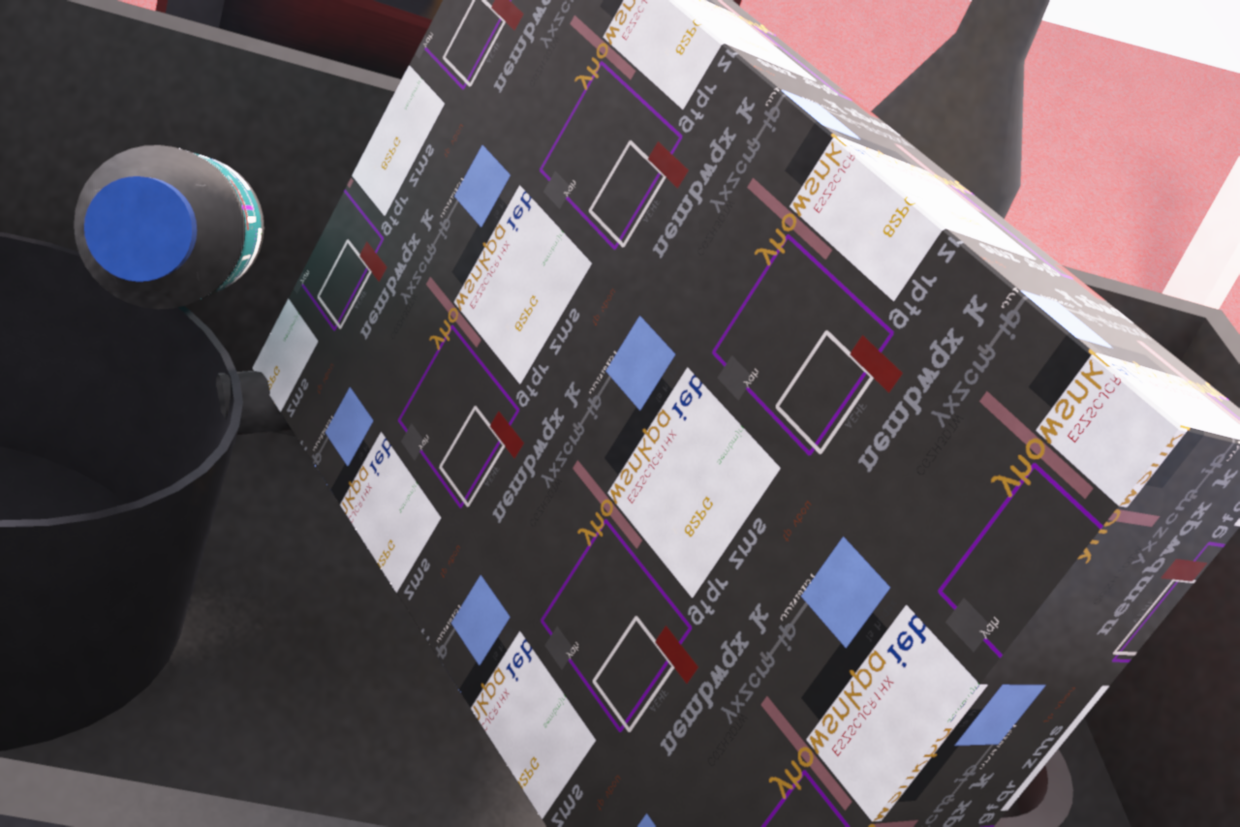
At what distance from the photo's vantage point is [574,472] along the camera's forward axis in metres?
0.460

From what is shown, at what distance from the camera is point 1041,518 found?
355mm

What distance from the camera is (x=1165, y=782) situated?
0.666m

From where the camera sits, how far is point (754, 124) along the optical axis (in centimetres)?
42.8

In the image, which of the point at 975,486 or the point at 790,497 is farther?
the point at 790,497

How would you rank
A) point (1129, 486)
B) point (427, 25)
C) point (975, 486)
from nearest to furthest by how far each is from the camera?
1. point (1129, 486)
2. point (975, 486)
3. point (427, 25)

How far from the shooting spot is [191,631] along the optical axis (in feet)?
1.970

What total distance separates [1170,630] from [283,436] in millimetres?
384

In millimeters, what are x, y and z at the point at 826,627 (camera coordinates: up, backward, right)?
(-51, -392, 49)

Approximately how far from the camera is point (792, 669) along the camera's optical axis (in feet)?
1.305

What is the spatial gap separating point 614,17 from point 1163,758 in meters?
0.391

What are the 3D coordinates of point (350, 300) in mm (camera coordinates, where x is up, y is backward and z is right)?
(37, -546, -89)

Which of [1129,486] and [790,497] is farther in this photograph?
[790,497]

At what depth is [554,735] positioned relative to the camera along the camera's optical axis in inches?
17.83

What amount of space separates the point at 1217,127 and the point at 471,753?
5180 mm

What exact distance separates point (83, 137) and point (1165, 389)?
442mm

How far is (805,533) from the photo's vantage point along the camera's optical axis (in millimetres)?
400
